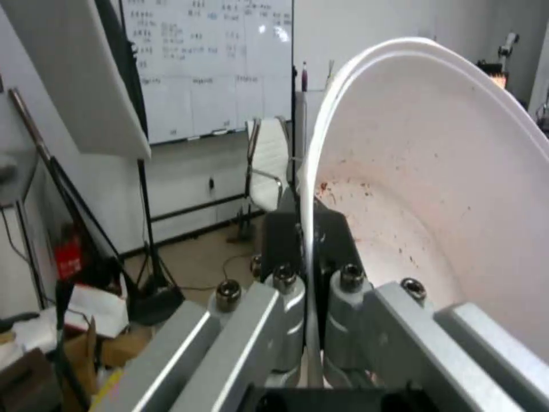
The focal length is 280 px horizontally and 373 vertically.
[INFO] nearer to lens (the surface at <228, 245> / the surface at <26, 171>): surface at <26, 171>
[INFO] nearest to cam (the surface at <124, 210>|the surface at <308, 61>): surface at <124, 210>
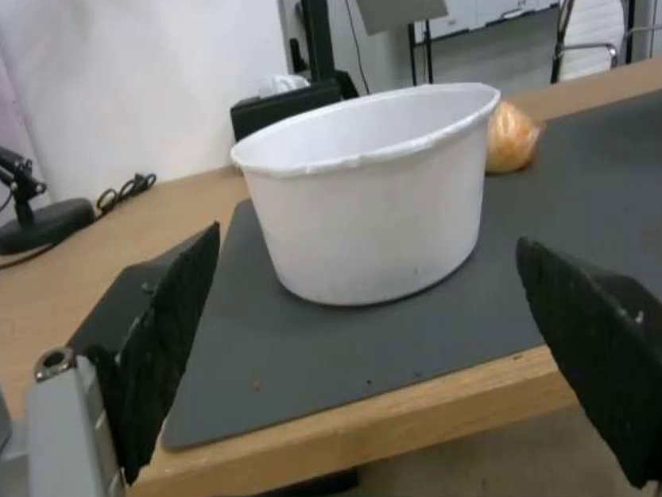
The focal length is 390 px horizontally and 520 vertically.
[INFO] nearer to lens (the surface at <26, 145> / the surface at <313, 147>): surface at <313, 147>
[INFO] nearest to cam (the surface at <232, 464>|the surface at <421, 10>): surface at <232, 464>
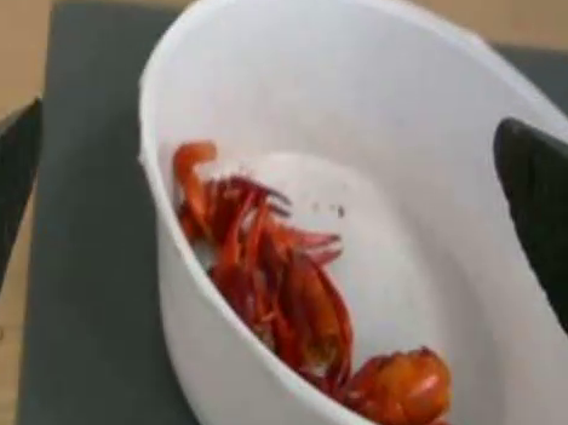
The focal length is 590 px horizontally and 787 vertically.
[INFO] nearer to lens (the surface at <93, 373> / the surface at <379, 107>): surface at <93, 373>
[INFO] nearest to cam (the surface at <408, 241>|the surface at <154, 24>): surface at <408, 241>
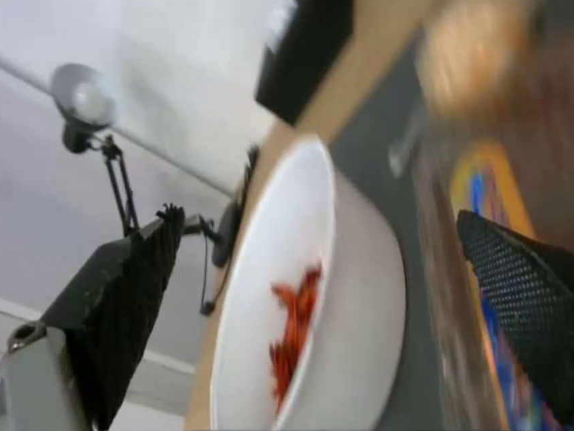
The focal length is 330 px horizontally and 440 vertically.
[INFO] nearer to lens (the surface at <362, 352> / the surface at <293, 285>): surface at <362, 352>
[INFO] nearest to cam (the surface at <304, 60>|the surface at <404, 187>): surface at <404, 187>
